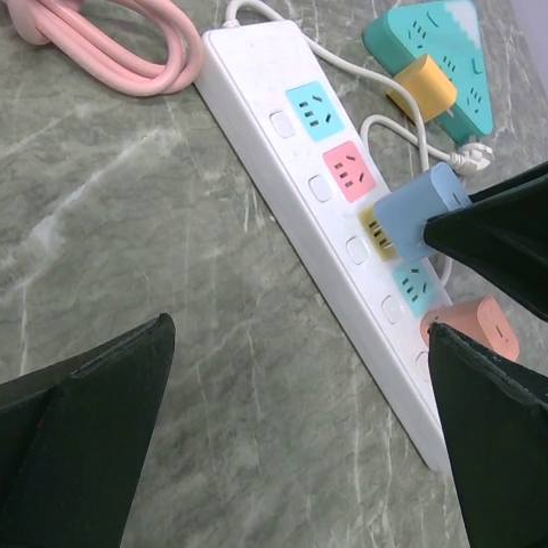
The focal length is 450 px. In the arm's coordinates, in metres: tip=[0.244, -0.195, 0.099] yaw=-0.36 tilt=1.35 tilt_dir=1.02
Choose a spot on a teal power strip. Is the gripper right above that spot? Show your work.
Teal power strip: at (438, 29)
Spot straight below the gripper: (188, 368)
Error right in the picture ≈ 0.169 m
Error up in the picture ≈ 0.314 m
Picture right, in the arm's axes = (cos(yaw), sin(yaw)) = (cos(-0.36), sin(-0.36)) = (0.936, -0.352)
Picture up, in the arm's axes = (-sin(yaw), cos(yaw)) = (0.352, 0.936)
Move = error right × picture right + error up × picture up = 0.169 × (0.936, -0.352) + 0.314 × (0.352, 0.936) = (0.269, 0.234) m
Target = tip + move = (0.244, -0.195) + (0.269, 0.234) = (0.513, 0.039) m
Distance to move = √(0.269² + 0.234²) = 0.357 m
Lined up (within 0.02 m)? 0.357 ≥ 0.02, so no
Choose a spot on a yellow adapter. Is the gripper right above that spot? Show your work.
Yellow adapter: at (424, 79)
Spot straight below the gripper: (188, 368)
Error right in the picture ≈ 0.149 m
Error up in the picture ≈ 0.246 m
Picture right, in the arm's axes = (cos(yaw), sin(yaw)) = (cos(-0.36), sin(-0.36)) = (0.936, -0.352)
Picture up, in the arm's axes = (-sin(yaw), cos(yaw)) = (0.352, 0.936)
Move = error right × picture right + error up × picture up = 0.149 × (0.936, -0.352) + 0.246 × (0.352, 0.936) = (0.226, 0.178) m
Target = tip + move = (0.244, -0.195) + (0.226, 0.178) = (0.470, -0.017) m
Distance to move = √(0.226² + 0.178²) = 0.288 m
Lined up (within 0.02 m)? 0.288 ≥ 0.02, so no
